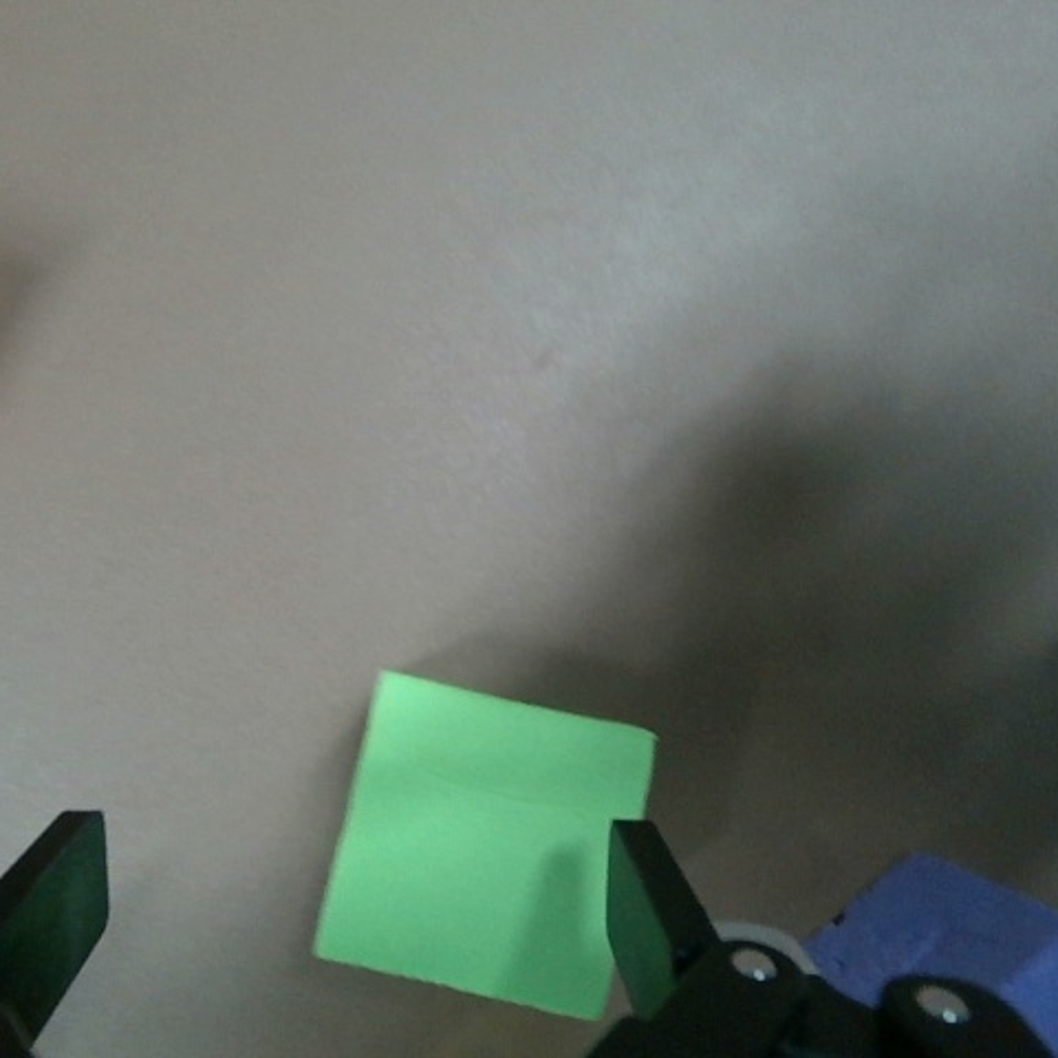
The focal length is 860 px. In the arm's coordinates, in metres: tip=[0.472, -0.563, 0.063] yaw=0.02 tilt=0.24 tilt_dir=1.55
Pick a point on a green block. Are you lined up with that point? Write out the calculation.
Green block: pixel (466, 887)
Spot straight below the gripper: (361, 849)
Gap right in the picture: about 0.021 m
Gap up in the picture: about -0.007 m
Picture right, in the arm's axes = (cos(yaw), sin(yaw)) = (cos(0.02), sin(0.02)) = (1.000, 0.020)
Picture up, in the arm's axes = (-sin(yaw), cos(yaw)) = (-0.020, 1.000)
Move = gap right * picture right + gap up * picture up = 0.021 * (1.000, 0.020) + (-0.007) * (-0.020, 1.000) = (0.021, -0.007) m
Goal = tip + move = (0.472, -0.563) + (0.021, -0.007) = (0.493, -0.570) m
Length of the move = sqrt(0.021^2 + (-0.007)^2) = 0.022 m
Lined up (within 0.02 m)? 0.022 >= 0.02, so no
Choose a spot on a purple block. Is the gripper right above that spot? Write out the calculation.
Purple block: pixel (937, 920)
Spot straight below the gripper: (361, 849)
Gap right in the picture: about 0.138 m
Gap up in the picture: about -0.026 m
Picture right, in the arm's axes = (cos(yaw), sin(yaw)) = (cos(0.02), sin(0.02)) = (1.000, 0.020)
Picture up, in the arm's axes = (-sin(yaw), cos(yaw)) = (-0.020, 1.000)
Move = gap right * picture right + gap up * picture up = 0.138 * (1.000, 0.020) + (-0.026) * (-0.020, 1.000) = (0.139, -0.023) m
Goal = tip + move = (0.472, -0.563) + (0.139, -0.023) = (0.611, -0.586) m
Length of the move = sqrt(0.139^2 + (-0.023)^2) = 0.141 m
Lined up (within 0.02 m)? 0.141 >= 0.02, so no
